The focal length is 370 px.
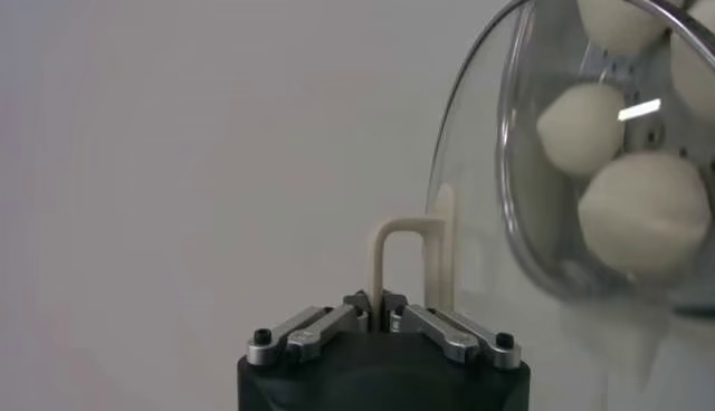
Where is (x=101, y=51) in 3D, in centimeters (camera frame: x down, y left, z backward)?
(-22.6, 37.7, -53.0)

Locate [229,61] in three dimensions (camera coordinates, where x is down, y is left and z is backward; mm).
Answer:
(-210, 188, -531)

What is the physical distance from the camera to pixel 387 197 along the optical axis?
0.536 metres

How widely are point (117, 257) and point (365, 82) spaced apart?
1.449 ft

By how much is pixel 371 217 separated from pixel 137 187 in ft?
1.125

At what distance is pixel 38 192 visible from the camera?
53.0 cm

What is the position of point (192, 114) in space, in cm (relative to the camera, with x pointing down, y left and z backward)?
(-13.4, 24.2, -53.1)

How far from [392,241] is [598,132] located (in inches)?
11.88

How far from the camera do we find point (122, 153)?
1.740 ft

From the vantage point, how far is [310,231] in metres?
0.540

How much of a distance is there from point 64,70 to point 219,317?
1.392 ft

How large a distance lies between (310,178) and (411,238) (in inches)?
6.81

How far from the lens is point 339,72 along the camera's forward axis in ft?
1.712

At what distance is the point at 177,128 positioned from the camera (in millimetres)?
531

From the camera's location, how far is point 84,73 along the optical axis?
1.738 ft

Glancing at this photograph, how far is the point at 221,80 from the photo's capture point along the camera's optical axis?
53.1 centimetres

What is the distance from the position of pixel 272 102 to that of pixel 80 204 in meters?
0.317

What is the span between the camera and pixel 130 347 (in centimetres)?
53.5
